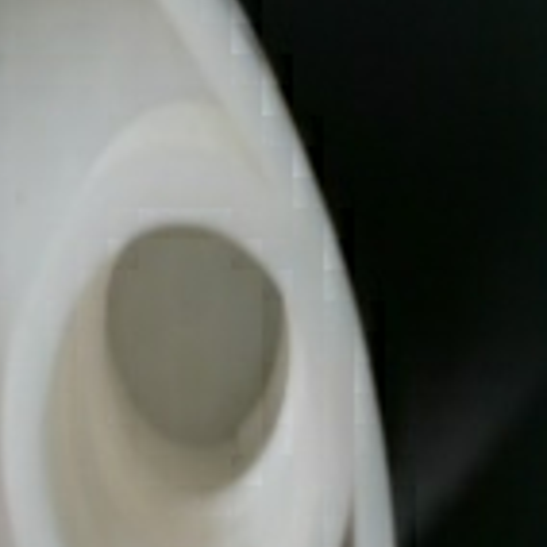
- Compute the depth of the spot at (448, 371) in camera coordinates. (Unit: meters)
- 0.093 meters
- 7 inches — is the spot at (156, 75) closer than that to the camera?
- Yes
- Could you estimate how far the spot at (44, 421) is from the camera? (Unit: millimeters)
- 74 millimeters
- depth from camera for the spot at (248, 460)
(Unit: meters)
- 0.078 meters
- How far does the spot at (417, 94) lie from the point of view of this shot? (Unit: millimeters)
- 86 millimeters
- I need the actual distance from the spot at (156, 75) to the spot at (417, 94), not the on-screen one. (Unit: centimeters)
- 3.7 centimeters
